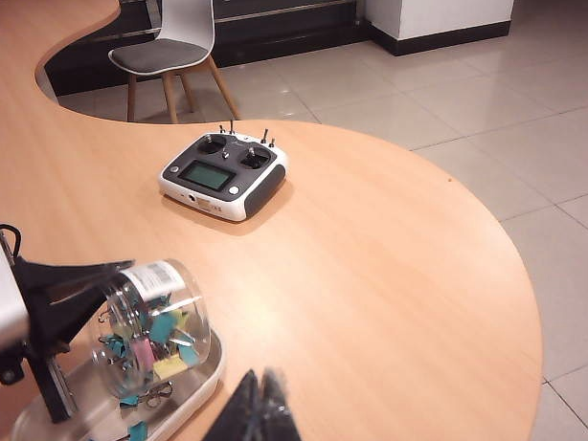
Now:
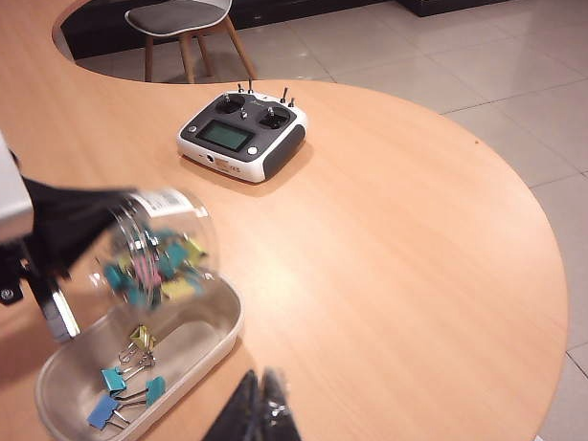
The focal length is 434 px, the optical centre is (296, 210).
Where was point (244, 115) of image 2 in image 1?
[226, 155]
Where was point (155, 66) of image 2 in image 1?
[138, 102]
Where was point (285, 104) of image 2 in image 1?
[266, 145]
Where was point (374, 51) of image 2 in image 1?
[353, 88]
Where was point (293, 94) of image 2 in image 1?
[273, 134]
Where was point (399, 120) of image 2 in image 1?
[376, 158]
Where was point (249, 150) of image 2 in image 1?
[230, 190]
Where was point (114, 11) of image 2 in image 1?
[98, 50]
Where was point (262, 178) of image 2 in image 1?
[244, 217]
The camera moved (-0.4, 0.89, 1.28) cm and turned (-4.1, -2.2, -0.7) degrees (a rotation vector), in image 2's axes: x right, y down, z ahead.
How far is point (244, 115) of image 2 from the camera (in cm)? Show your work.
In image 1: (226, 155)
Lens distortion: small
With the camera's turn undone = (226, 155) rotated by (4.1, 2.2, 0.7) degrees = (243, 123)
Shift in y = 123 - 115 = 8 px, too small to triangulate
Depth ≈ 66.9 cm
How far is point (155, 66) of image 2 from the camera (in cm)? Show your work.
In image 1: (138, 102)
Lens distortion: small
With the camera's turn undone = (138, 102) rotated by (4.1, 2.2, 0.7) degrees = (155, 68)
Shift in y = 68 - 66 = 2 px, too small to triangulate
Depth ≈ 273.2 cm
